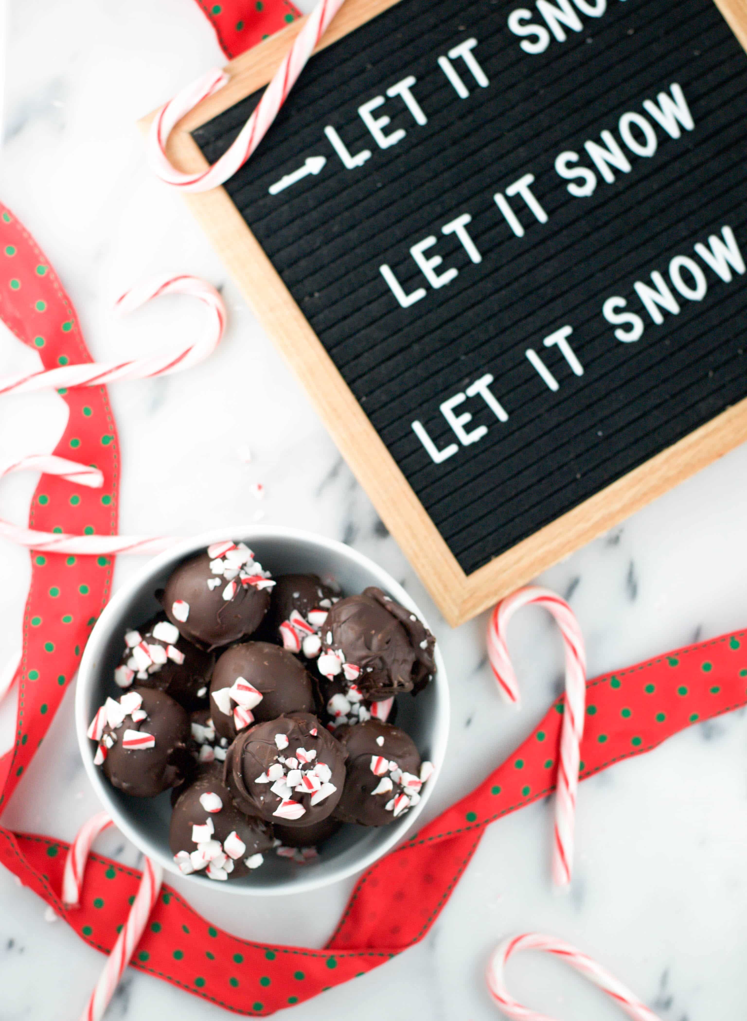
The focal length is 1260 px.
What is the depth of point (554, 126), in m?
0.54
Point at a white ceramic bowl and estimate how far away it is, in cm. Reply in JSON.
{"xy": [158, 809], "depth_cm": 52.3}
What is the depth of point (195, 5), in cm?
57.8
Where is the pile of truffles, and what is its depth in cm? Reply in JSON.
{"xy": [266, 711], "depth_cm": 47.3}
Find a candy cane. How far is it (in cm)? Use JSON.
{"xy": [569, 710], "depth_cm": 57.9}
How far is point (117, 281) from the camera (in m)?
0.58
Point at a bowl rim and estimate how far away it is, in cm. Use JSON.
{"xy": [105, 632], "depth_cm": 49.6}
